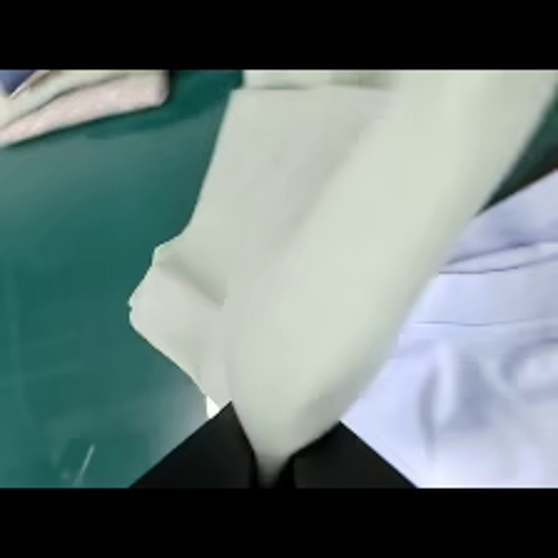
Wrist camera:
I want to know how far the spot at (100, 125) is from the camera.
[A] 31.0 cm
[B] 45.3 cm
B
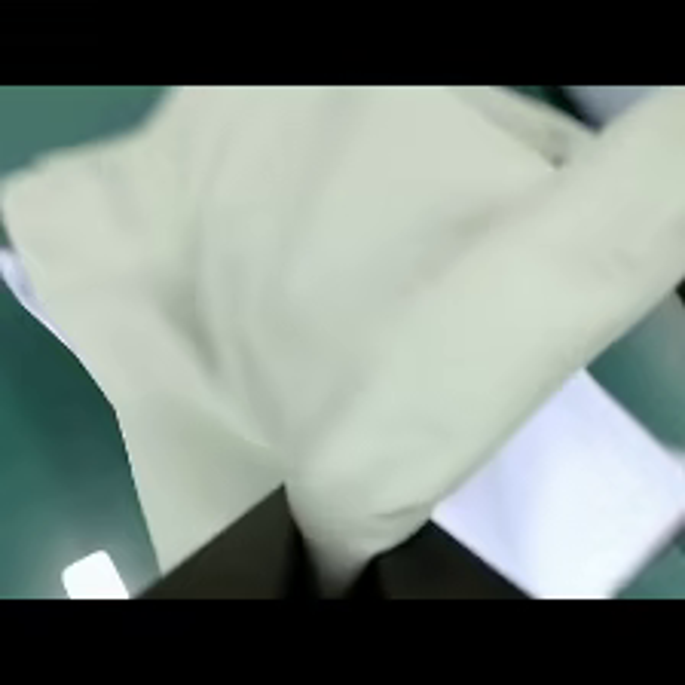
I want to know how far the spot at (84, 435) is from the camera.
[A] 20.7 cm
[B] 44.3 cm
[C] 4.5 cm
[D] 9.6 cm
B
